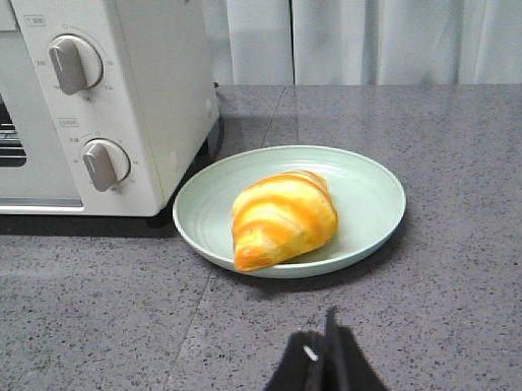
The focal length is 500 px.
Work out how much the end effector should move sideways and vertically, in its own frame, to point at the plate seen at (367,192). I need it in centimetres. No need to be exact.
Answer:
4 right and 6 down
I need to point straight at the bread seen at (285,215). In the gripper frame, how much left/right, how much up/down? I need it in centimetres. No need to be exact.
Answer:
2 left and 4 down
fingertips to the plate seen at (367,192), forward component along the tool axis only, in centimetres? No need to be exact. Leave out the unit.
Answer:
35
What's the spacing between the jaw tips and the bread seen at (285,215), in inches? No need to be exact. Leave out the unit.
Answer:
10
